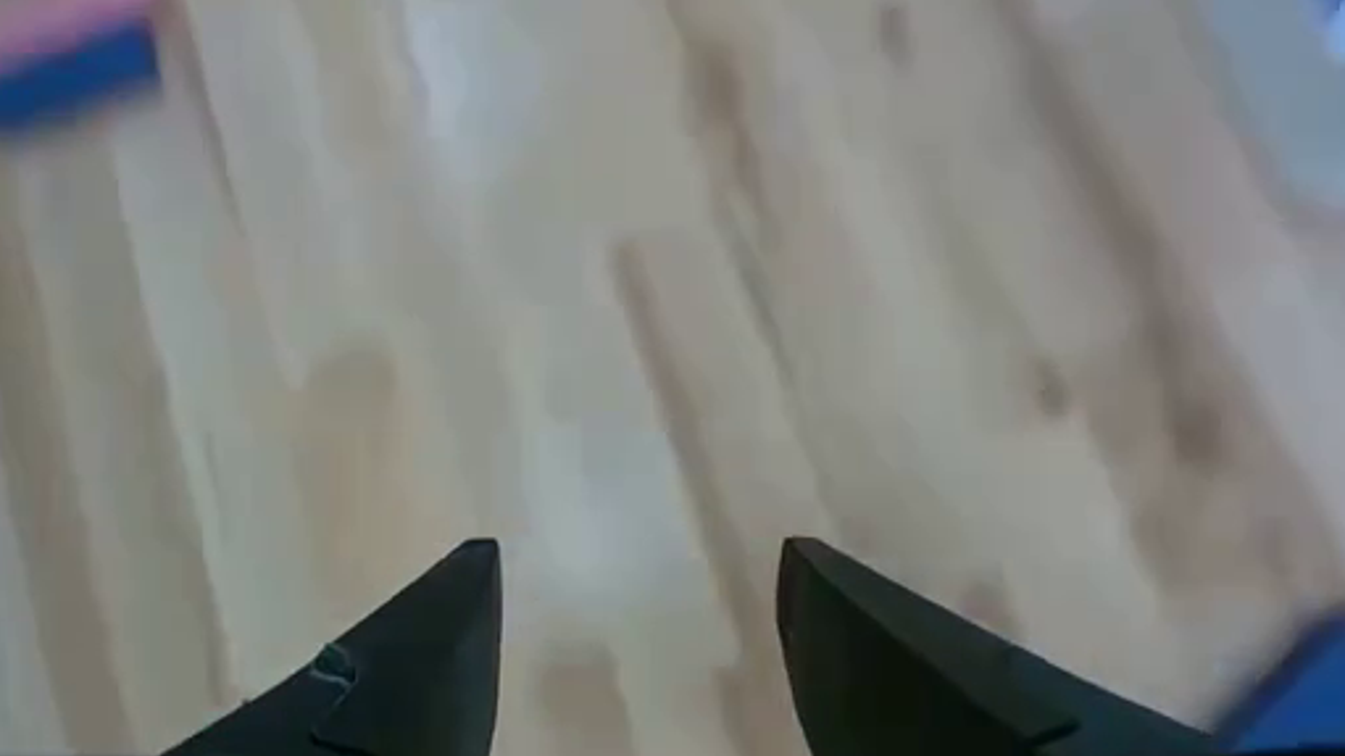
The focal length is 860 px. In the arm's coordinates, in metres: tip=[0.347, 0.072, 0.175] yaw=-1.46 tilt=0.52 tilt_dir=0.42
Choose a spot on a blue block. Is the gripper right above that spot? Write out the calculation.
Blue block: pixel (46, 90)
Where the gripper would land: (703, 566)
Error right in the picture ≈ -0.258 m
Error up in the picture ≈ 0.190 m
Picture right, in the arm's axes = (cos(yaw), sin(yaw)) = (cos(-1.46), sin(-1.46)) = (0.111, -0.994)
Picture up, in the arm's axes = (-sin(yaw), cos(yaw)) = (0.994, 0.111)
Move = error right × picture right + error up × picture up = -0.258 × (0.111, -0.994) + 0.190 × (0.994, 0.111) = (0.160, 0.278) m
Target = tip + move = (0.347, 0.072) + (0.160, 0.278) = (0.507, 0.350) m
Length of the move = √(0.160² + 0.278²) = 0.321 m
Lined up (within 0.02 m)? 0.321 ≥ 0.02, so no
